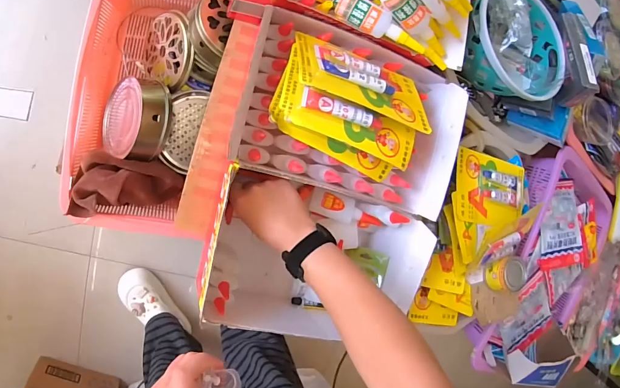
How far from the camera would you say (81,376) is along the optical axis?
32.92 inches

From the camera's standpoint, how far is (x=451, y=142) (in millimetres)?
453

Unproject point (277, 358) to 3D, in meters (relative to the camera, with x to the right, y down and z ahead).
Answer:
(-0.056, 0.322, 0.693)

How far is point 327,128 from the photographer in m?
0.381

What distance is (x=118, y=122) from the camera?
0.601 meters

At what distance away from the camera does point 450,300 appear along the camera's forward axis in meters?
0.536

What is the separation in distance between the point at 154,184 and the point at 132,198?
4.6 cm

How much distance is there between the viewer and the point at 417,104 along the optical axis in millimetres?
428

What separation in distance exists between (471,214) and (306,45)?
0.312 m

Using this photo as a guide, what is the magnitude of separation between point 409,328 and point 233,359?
1.772 feet

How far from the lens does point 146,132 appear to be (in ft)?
1.685

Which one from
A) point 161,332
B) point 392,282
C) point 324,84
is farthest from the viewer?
point 161,332

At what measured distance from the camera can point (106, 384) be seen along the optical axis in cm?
83.4

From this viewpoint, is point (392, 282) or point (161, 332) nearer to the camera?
point (392, 282)

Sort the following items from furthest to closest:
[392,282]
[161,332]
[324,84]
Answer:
[161,332], [392,282], [324,84]

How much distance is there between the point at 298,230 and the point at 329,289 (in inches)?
3.08

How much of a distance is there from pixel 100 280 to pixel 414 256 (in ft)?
2.633

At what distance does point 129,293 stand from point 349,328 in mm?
721

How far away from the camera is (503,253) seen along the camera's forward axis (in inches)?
20.32

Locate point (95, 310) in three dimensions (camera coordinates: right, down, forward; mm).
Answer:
(-584, 311, 871)

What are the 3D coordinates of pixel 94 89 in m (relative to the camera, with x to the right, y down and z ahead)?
(-0.341, -0.190, 0.537)
